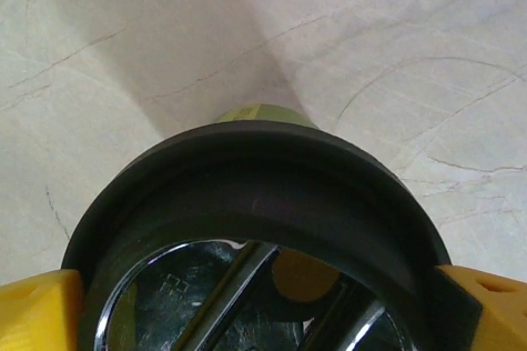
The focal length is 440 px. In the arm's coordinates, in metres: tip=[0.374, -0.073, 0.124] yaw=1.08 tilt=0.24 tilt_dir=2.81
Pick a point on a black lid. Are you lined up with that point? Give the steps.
Black lid: pixel (254, 182)
Spot straight below the gripper: (254, 292)
Offset right in the picture ≈ 0.001 m
Offset up in the picture ≈ 0.028 m
Picture right, in the arm's axes = (cos(yaw), sin(yaw)) = (cos(1.08), sin(1.08)) = (0.471, 0.882)
Picture up, in the arm's axes = (-sin(yaw), cos(yaw)) = (-0.882, 0.471)
Move = offset right * picture right + offset up * picture up = 0.001 * (0.471, 0.882) + 0.028 * (-0.882, 0.471) = (-0.024, 0.014) m
Goal = tip + move = (0.374, -0.073) + (-0.024, 0.014) = (0.350, -0.059) m
Length of the move = sqrt((-0.024)^2 + 0.014^2) = 0.028 m
Lined up (within 0.02 m)? 0.028 >= 0.02, so no
